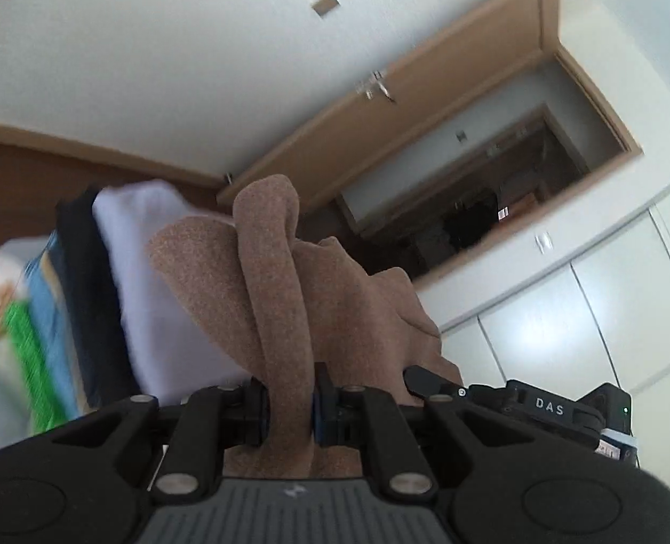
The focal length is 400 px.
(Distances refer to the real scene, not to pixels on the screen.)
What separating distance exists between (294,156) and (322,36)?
69.3 centimetres

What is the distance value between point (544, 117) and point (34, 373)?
3.783 metres

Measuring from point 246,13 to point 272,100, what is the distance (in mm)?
523

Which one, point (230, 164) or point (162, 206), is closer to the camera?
point (162, 206)

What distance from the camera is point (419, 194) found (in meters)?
3.629

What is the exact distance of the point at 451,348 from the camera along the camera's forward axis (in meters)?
2.250

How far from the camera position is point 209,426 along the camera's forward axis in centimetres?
7.7

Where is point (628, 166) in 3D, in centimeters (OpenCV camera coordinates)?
(177.5, -62.2, 182.6)

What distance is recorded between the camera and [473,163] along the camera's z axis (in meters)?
3.404

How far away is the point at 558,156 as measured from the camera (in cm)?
318.9

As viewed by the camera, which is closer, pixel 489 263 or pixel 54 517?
pixel 54 517

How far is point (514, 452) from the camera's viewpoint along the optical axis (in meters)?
0.066

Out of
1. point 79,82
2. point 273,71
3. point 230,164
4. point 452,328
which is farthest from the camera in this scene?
point 452,328

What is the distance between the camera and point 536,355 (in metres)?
2.040

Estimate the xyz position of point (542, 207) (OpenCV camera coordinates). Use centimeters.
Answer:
(121.5, -37.2, 206.1)

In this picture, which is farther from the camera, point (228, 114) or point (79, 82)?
point (228, 114)

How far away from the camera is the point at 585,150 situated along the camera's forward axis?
2.734 m

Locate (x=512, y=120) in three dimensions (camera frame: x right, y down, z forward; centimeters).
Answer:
(161.2, -133.6, 310.3)

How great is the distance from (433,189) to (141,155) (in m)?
2.770

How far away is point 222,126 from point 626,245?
2266 mm

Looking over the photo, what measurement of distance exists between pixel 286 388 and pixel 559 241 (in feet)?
7.590

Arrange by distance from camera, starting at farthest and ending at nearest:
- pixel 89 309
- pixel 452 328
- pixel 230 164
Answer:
pixel 452 328 → pixel 230 164 → pixel 89 309

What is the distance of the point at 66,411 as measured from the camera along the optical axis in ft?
1.105
